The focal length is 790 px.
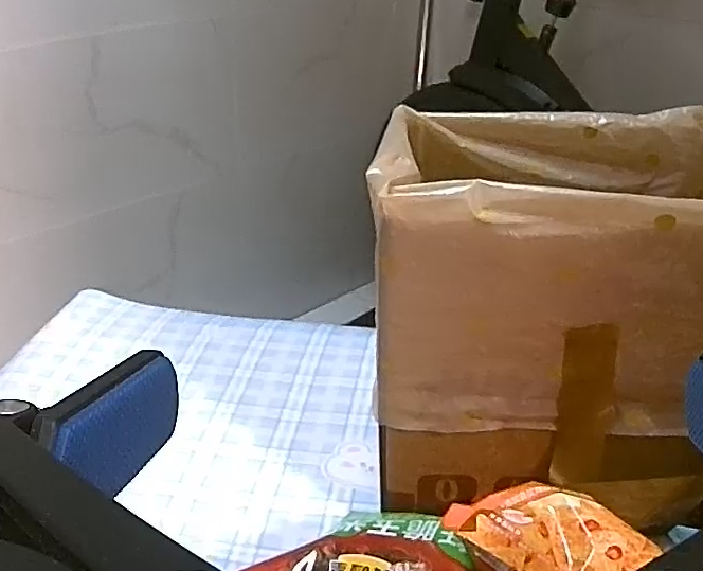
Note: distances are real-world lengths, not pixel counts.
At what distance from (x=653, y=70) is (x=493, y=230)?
123.8 cm

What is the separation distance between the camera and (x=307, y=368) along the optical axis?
0.66 metres

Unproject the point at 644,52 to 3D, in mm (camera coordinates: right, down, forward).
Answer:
(569, -447, 1416)

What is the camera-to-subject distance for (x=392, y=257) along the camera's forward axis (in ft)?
1.22

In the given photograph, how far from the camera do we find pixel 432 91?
146.2 cm

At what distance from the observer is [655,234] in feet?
1.15

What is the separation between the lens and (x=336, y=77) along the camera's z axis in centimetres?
157.9

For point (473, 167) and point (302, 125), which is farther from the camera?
point (302, 125)

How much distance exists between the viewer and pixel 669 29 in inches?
53.48

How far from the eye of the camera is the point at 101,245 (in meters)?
1.31

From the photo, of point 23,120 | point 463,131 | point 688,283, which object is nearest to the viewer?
point 688,283

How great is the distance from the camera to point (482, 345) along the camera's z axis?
0.39m

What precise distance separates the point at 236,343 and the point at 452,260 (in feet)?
1.23

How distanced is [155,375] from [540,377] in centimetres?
29.5

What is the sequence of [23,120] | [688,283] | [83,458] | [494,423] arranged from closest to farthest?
[83,458] → [688,283] → [494,423] → [23,120]

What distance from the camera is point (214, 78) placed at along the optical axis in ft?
4.50

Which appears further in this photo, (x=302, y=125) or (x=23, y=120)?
(x=302, y=125)

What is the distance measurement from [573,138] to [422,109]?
97.2 centimetres

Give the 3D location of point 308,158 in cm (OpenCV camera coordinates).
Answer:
(-8.9, -25.7, 159.5)

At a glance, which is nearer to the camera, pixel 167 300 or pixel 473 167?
pixel 473 167

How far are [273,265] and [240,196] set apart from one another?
0.592ft

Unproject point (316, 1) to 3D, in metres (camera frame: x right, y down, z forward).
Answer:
(-0.076, -0.551, 1.478)

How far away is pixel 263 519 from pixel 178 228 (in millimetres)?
996
